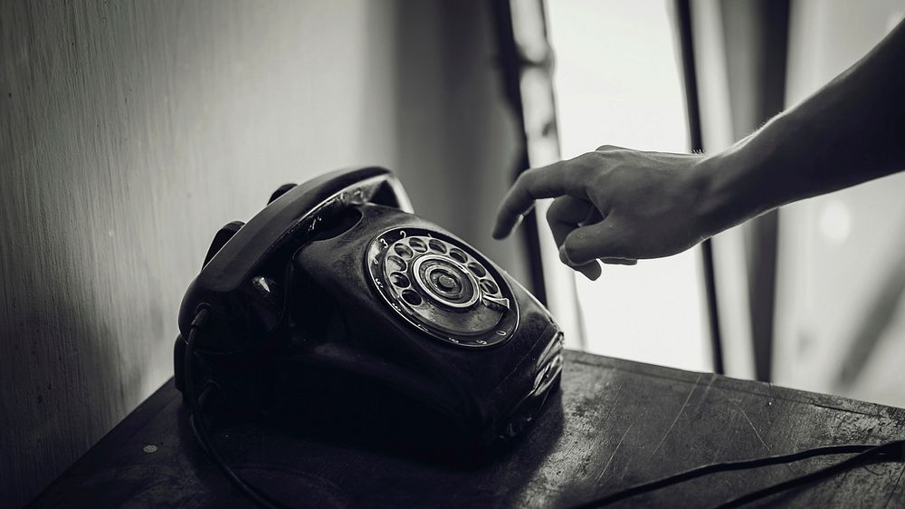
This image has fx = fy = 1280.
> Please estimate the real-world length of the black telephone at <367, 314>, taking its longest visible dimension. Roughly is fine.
23 cm
